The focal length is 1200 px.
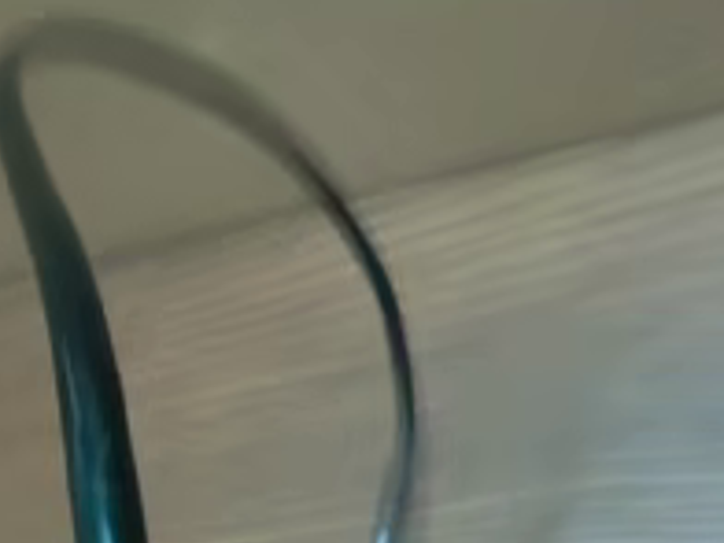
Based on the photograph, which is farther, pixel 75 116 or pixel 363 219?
pixel 363 219

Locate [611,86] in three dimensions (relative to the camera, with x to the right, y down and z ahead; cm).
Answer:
(8.9, -6.9, 45.9)

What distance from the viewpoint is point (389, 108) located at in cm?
46.2

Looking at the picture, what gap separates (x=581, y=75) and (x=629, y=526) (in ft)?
0.522

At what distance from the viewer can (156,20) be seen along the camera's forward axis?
41.0 cm

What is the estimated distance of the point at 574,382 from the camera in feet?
1.454

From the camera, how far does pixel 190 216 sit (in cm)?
51.9

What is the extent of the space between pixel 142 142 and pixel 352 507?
0.162 m

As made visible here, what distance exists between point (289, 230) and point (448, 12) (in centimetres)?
13.5

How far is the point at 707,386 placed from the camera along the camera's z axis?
1.398 feet

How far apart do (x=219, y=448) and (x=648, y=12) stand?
22.8 cm

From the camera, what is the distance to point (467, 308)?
1.542 ft

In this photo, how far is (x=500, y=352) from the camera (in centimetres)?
45.8

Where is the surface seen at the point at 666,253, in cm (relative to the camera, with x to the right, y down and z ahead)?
(10.6, -0.7, 45.2)

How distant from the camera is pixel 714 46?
17.43 inches

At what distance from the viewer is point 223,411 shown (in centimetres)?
48.8

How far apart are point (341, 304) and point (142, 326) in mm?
94

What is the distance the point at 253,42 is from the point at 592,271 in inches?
5.89

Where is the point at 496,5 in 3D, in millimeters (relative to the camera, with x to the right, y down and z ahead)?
(44, -91, 416)
